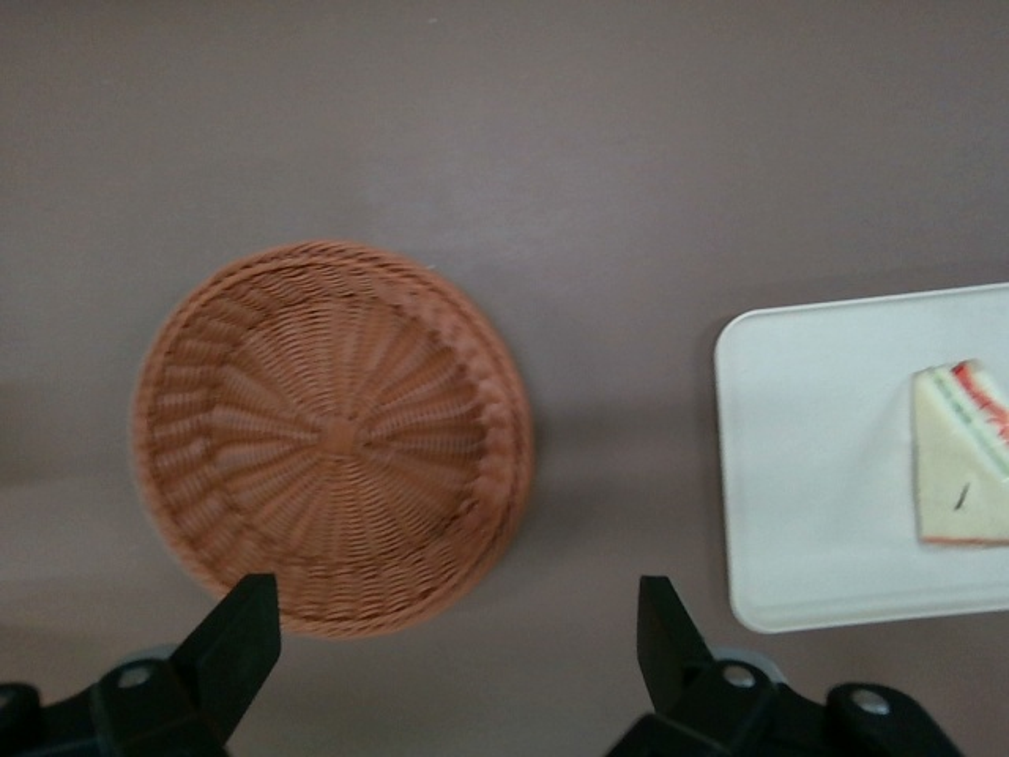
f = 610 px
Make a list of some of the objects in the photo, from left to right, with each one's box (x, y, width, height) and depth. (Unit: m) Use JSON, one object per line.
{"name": "round wicker basket", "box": [134, 241, 399, 396], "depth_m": 0.484}
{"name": "white rectangular tray", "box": [716, 284, 293, 348], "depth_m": 0.485}
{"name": "white sandwich wedge", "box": [913, 360, 96, 184], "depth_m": 0.455}

